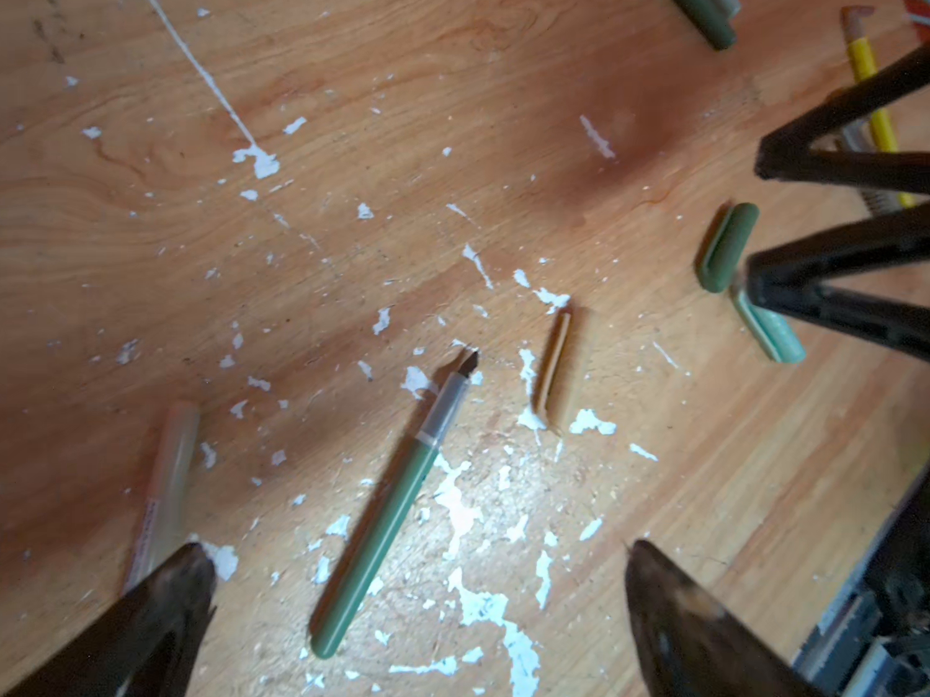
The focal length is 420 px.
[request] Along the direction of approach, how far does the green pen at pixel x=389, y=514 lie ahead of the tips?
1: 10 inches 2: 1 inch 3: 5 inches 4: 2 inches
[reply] 4
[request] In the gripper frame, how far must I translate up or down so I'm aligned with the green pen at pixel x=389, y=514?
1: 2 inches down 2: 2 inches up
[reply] 1
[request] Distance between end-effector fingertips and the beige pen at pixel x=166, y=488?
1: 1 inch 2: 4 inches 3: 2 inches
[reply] 2
